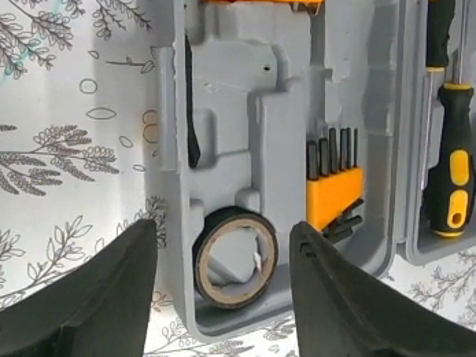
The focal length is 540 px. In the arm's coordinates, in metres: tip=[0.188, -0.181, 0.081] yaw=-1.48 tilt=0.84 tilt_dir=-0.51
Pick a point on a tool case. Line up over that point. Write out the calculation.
Tool case: at (283, 74)
Going straight down, the gripper lands at: (121, 178)
Offset right in the picture ≈ 0.066 m
Offset up in the picture ≈ 0.039 m
Picture right, in the arm's axes = (cos(yaw), sin(yaw)) = (cos(-1.48), sin(-1.48)) = (0.091, -0.996)
Picture up, in the arm's axes = (-sin(yaw), cos(yaw)) = (0.996, 0.091)
Move = offset right · picture right + offset up · picture up = 0.066 · (0.091, -0.996) + 0.039 · (0.996, 0.091) = (0.045, -0.062) m
New position = tip + move = (0.188, -0.181) + (0.045, -0.062) = (0.233, -0.243) m
Length of the move = √(0.045² + (-0.062)²) = 0.077 m
Already lined up (within 0.02 m)? 0.077 ≥ 0.02, so no
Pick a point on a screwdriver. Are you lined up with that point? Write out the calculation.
Screwdriver: at (451, 186)
Going straight down, the gripper lands at: (121, 178)
Offset right in the picture ≈ 0.170 m
Offset up in the picture ≈ -0.019 m
Picture right, in the arm's axes = (cos(yaw), sin(yaw)) = (cos(-1.48), sin(-1.48)) = (0.091, -0.996)
Picture up, in the arm's axes = (-sin(yaw), cos(yaw)) = (0.996, 0.091)
Move = offset right · picture right + offset up · picture up = 0.170 · (0.091, -0.996) + (-0.019) · (0.996, 0.091) = (-0.003, -0.171) m
New position = tip + move = (0.188, -0.181) + (-0.003, -0.171) = (0.185, -0.352) m
Length of the move = √((-0.003)² + (-0.171)²) = 0.171 m
Lined up (within 0.02 m)? 0.171 ≥ 0.02, so no
